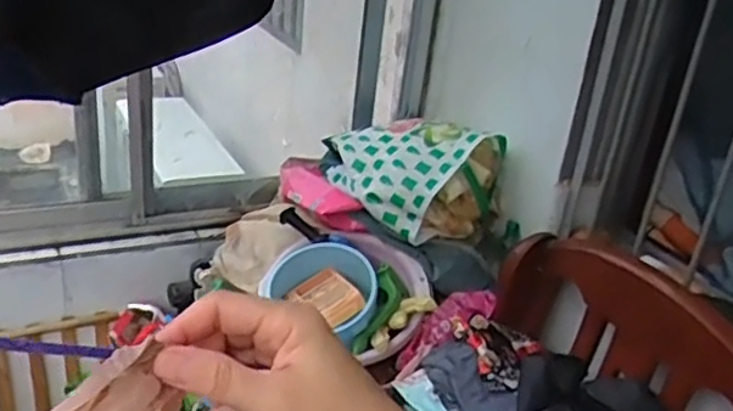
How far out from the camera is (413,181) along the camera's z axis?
1.464m

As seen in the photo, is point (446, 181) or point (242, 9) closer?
point (242, 9)

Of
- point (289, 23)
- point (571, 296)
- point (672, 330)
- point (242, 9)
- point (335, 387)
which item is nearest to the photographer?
point (335, 387)

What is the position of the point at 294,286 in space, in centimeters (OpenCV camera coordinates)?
(-14.7, 16.4, 148.9)

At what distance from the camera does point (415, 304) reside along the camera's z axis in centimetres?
142.5

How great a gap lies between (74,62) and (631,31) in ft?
3.254

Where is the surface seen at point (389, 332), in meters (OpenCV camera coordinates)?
(0.044, 0.250, 1.440)

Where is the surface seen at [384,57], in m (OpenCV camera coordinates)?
(0.045, -0.379, 1.877)

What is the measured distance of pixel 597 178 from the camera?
1.384 metres

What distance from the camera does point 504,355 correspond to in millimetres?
1318

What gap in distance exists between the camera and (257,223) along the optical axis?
1.628 metres

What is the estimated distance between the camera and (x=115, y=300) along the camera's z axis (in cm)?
162.2

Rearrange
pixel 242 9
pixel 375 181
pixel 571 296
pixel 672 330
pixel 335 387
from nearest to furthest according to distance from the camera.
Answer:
pixel 335 387, pixel 242 9, pixel 672 330, pixel 571 296, pixel 375 181

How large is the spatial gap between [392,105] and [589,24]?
0.660 meters

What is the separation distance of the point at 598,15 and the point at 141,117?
2.980 ft

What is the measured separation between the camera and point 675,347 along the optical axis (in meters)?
1.156

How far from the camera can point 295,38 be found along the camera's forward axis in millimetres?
2546

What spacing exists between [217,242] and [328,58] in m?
0.597

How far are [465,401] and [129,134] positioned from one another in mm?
857

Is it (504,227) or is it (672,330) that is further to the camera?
(504,227)

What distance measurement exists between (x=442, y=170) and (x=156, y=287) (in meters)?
0.699

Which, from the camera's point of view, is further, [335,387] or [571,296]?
[571,296]

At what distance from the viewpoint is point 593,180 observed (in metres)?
1.385
